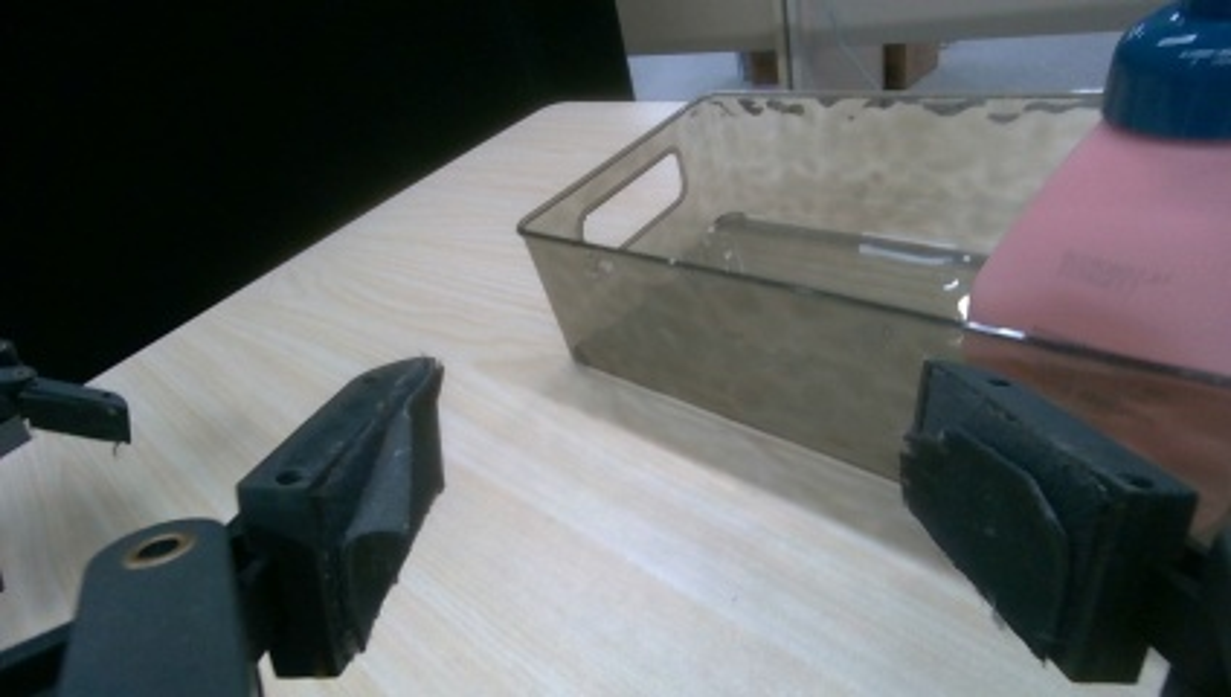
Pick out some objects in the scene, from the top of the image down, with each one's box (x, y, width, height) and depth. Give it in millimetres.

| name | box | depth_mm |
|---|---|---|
| pink bottle | [964, 0, 267, 537] | 140 |
| translucent plastic bin | [520, 93, 711, 433] | 333 |

